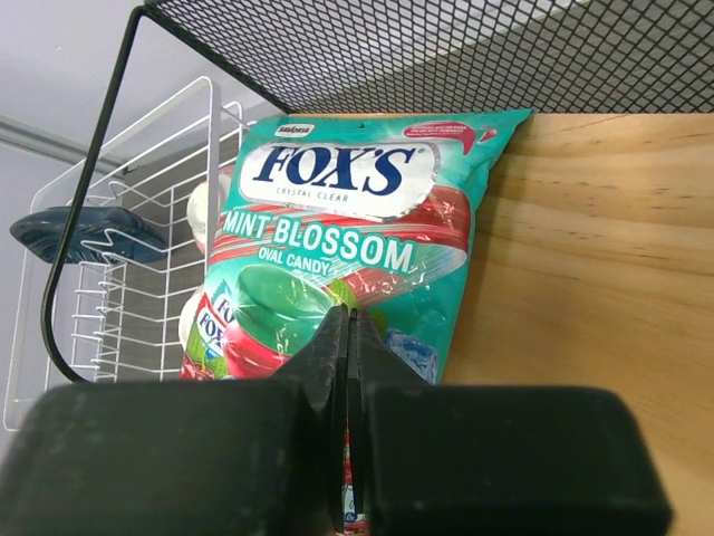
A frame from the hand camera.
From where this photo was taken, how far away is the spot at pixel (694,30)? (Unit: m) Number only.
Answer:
0.269
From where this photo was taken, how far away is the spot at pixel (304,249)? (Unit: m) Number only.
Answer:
0.158
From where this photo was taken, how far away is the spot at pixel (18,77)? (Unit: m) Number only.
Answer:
0.509
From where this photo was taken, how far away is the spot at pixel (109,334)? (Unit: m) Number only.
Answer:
0.601
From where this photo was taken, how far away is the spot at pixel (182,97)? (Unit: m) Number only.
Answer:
0.395
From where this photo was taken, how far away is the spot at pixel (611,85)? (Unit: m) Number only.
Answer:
0.294
